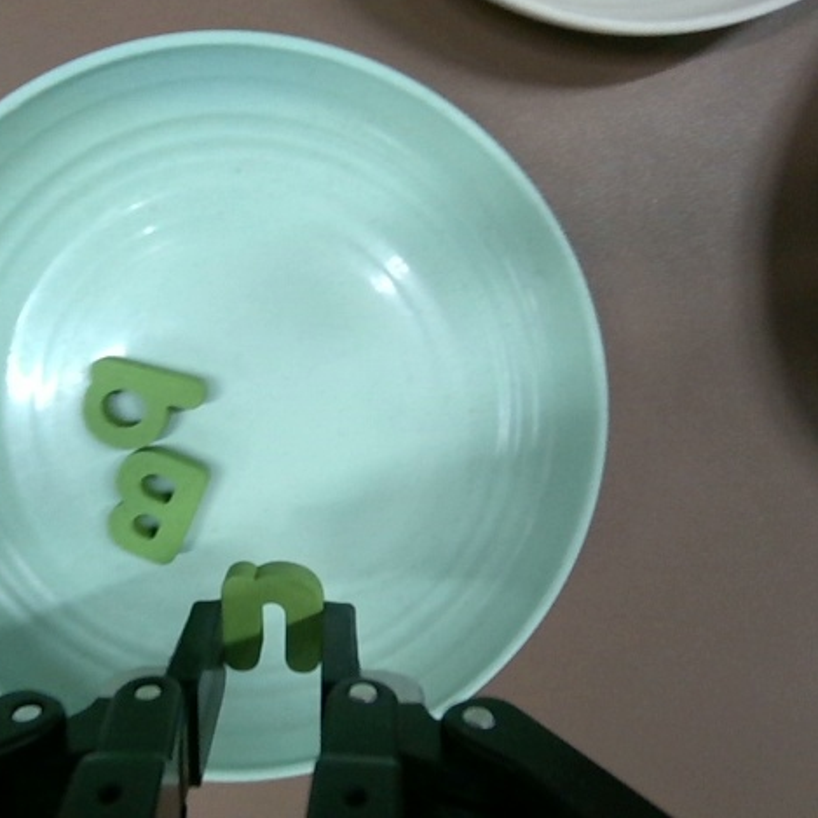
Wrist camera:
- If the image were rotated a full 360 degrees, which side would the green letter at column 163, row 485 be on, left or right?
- left
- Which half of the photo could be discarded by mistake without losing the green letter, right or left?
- right
